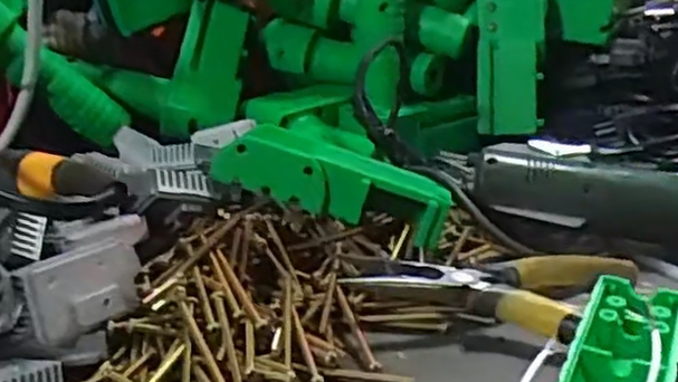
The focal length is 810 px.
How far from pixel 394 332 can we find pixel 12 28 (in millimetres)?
328

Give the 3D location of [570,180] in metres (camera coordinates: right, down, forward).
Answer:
(0.128, -0.006, 0.446)

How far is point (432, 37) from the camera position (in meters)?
0.606

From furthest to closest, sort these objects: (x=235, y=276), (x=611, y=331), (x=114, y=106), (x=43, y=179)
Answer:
(x=114, y=106)
(x=235, y=276)
(x=611, y=331)
(x=43, y=179)

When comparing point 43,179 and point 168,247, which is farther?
point 168,247

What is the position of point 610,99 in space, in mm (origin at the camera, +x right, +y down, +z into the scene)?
(213, -72, 635)

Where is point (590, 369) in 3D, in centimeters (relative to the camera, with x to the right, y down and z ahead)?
(8.5, 6.0, 27.5)

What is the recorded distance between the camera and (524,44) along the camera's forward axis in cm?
60.5

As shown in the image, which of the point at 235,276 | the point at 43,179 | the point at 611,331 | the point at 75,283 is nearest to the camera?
the point at 43,179

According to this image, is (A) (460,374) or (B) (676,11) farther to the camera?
(B) (676,11)

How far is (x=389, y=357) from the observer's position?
0.347 metres

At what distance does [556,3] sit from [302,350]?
39.5cm

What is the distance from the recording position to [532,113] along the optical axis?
60.7 centimetres

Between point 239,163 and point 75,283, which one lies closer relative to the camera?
point 75,283

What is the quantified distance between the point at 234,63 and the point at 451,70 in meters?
0.164

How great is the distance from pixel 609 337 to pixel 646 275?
14.6 centimetres

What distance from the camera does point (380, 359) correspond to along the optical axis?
0.346m

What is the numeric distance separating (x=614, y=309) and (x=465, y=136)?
318 millimetres

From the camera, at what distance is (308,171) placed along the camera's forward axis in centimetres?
39.1

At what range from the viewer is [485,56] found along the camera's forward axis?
60.6cm

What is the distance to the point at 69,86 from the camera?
55.8 cm

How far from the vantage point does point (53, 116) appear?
552 millimetres

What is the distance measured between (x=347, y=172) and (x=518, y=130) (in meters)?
0.257
